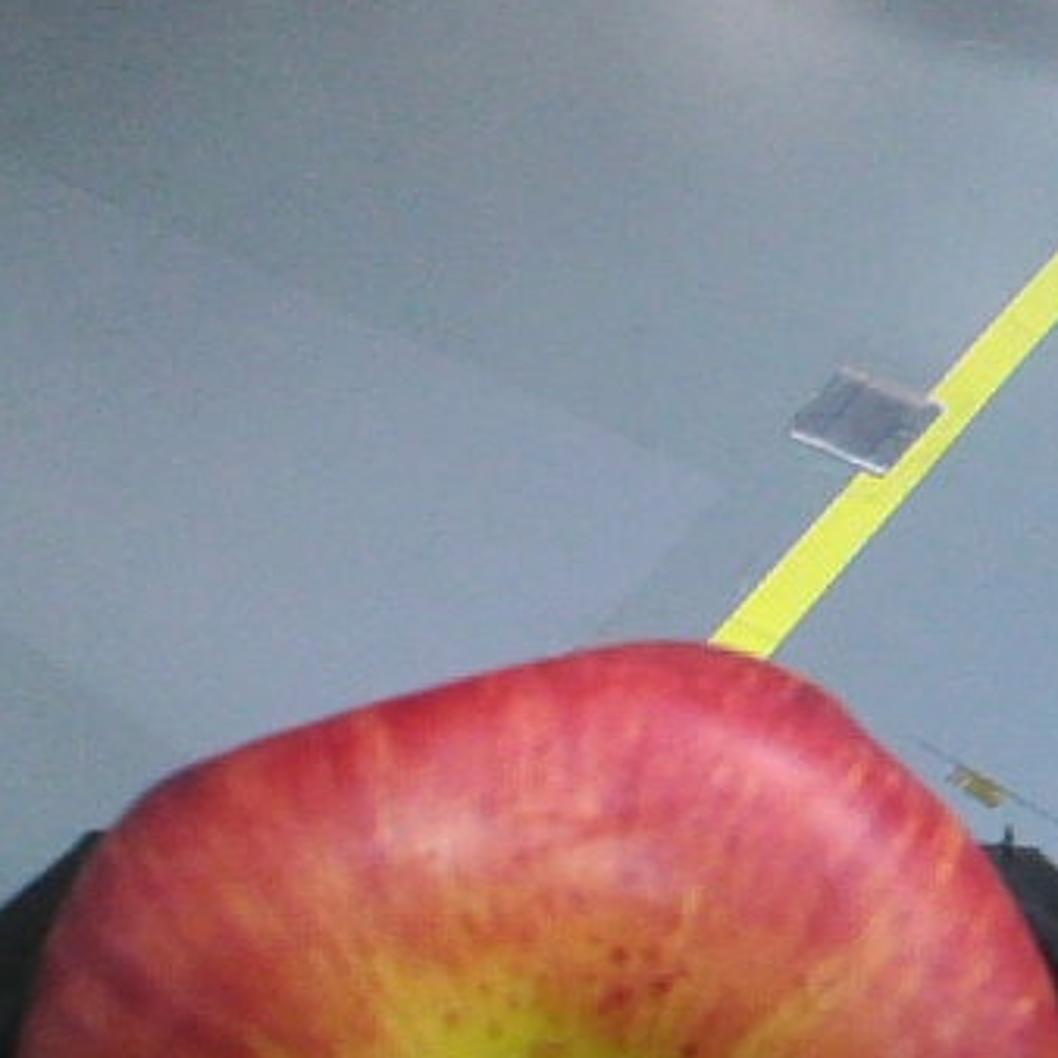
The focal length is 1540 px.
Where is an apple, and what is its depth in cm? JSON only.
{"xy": [568, 1006], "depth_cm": 8.8}
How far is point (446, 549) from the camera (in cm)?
154.4
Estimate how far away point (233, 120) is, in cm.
213.3
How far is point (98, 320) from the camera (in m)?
1.864
